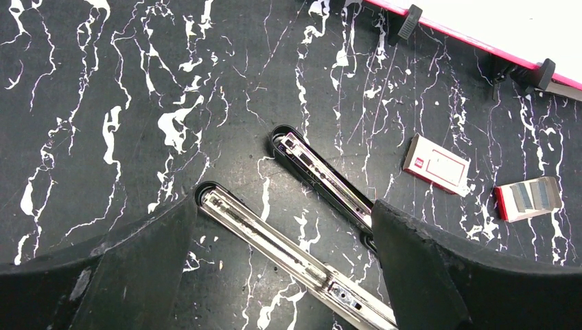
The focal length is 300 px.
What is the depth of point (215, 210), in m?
0.246
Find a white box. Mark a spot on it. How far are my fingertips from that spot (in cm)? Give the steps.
Where the fingertips would meet: pixel (280, 203), depth ≈ 14.9 cm
White box: pixel (431, 163), depth ≈ 31.5 cm
Forward = object depth - fingertip depth = 31.5 - 14.9 = 16.6 cm
Right of the fingertips ≈ 15.8 cm
Down from the fingertips ≈ -2.3 cm
Distance = √(forward² + right² + down²) = √(16.6² + 15.8² + (-2.3)²) = 23.0 cm
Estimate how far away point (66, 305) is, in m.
0.063
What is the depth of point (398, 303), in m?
0.111
